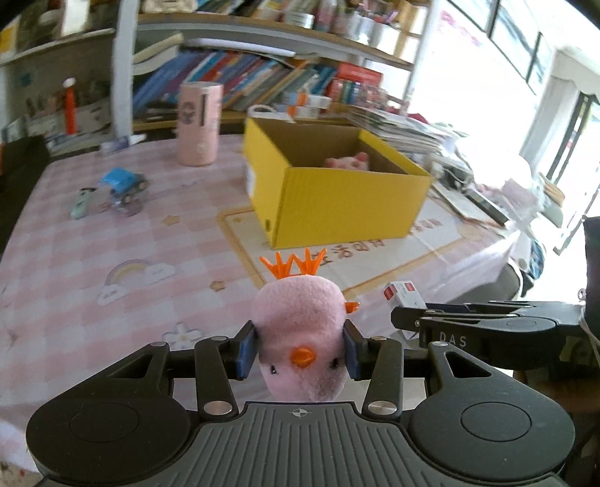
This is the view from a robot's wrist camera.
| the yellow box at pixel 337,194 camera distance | 344mm. |
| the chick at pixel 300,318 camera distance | 127mm. |
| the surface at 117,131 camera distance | 522mm. |
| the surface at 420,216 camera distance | 549mm. |
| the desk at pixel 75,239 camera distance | 304mm. |
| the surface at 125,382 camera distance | 62mm. |
